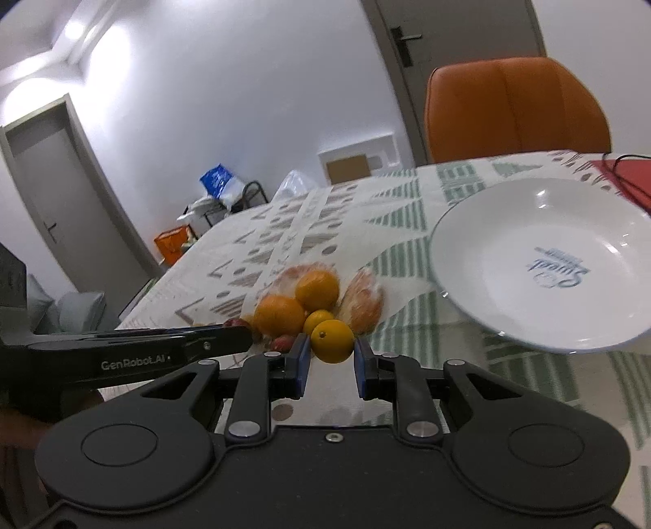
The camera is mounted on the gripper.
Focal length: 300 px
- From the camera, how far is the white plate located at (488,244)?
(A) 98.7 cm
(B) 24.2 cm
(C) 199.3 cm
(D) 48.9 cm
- (B) 24.2 cm
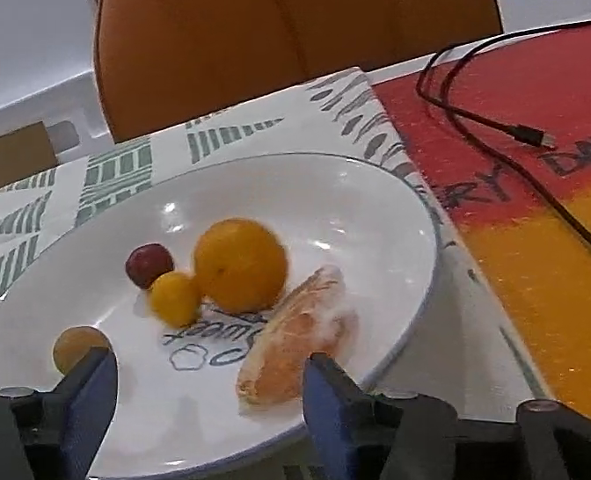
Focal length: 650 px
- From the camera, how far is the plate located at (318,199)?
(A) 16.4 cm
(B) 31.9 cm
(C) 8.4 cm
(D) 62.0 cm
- (B) 31.9 cm
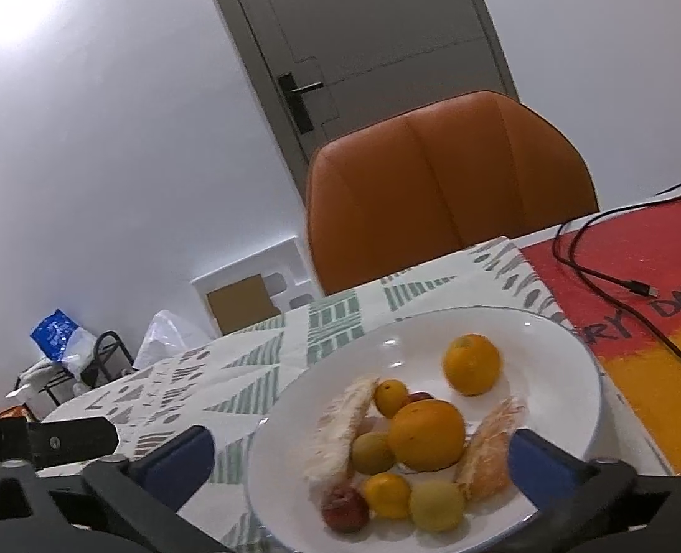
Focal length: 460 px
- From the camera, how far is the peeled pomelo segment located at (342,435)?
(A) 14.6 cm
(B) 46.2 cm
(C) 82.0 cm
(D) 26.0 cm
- (D) 26.0 cm
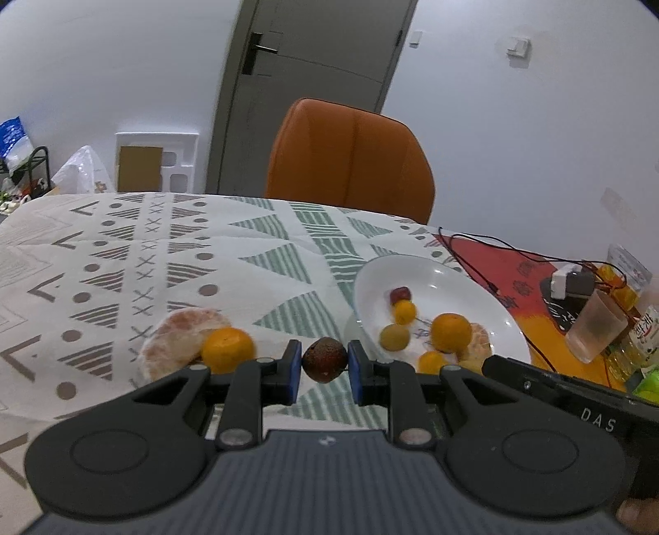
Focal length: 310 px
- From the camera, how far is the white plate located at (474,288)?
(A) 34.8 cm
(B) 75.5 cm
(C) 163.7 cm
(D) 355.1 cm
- (A) 34.8 cm
